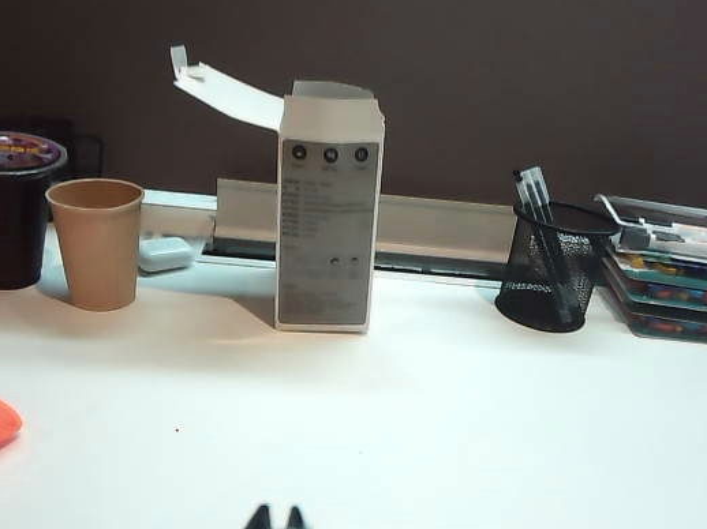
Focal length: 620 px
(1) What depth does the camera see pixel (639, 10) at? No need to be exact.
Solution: Relative to the camera, pixel (639, 10) sits at a depth of 26 in.
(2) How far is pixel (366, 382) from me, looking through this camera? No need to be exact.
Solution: Looking through the camera, pixel (366, 382) is about 18 in away.
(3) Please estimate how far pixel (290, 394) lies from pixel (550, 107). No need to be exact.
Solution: The direct distance between pixel (290, 394) and pixel (550, 107) works out to 18 in.
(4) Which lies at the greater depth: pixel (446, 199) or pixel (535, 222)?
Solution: Looking at pixel (446, 199) and pixel (535, 222), the one further back is pixel (446, 199).
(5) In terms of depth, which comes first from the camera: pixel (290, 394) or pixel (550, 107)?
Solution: Out of pixel (290, 394) and pixel (550, 107), closest to the camera is pixel (290, 394).
